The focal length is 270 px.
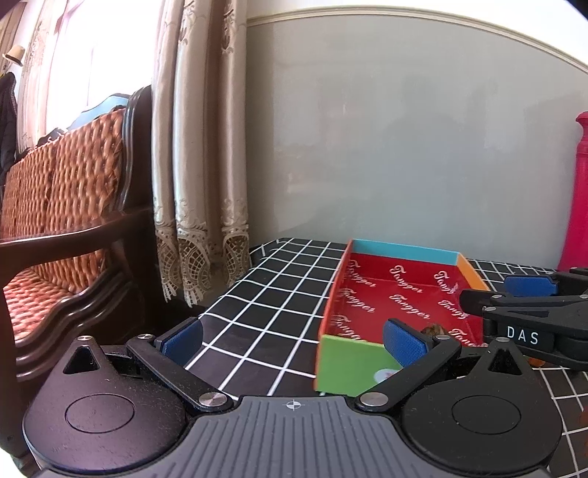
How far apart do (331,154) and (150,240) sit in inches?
17.78

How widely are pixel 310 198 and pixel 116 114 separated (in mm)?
547

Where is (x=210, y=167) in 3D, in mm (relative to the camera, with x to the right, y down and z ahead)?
(-173, -181, 532)

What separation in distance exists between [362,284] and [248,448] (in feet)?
1.134

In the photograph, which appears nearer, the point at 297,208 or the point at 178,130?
the point at 178,130

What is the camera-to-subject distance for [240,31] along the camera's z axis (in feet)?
1.418

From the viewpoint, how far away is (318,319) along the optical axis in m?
0.297

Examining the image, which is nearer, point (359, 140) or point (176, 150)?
point (176, 150)

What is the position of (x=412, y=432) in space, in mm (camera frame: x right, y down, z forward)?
(26, 38, 46)

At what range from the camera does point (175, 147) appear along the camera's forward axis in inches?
18.33

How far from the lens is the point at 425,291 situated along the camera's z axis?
1.160 ft

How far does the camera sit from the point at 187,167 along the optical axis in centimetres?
48.2

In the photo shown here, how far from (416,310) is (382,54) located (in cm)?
50.4

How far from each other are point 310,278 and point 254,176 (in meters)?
0.325

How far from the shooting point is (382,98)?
1.562 feet

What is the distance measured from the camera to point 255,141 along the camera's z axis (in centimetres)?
58.5

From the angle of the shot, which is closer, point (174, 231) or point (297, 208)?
point (174, 231)

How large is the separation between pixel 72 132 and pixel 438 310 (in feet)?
3.466

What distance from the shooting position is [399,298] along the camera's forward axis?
33.5 centimetres

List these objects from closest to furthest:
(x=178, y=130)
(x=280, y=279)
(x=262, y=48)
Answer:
(x=280, y=279)
(x=178, y=130)
(x=262, y=48)

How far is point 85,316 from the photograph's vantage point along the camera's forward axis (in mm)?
453

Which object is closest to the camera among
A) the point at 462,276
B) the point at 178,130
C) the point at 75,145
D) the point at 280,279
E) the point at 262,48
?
the point at 462,276

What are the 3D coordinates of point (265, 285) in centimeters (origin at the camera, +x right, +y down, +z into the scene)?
(-3.9, 4.2, 37.1)
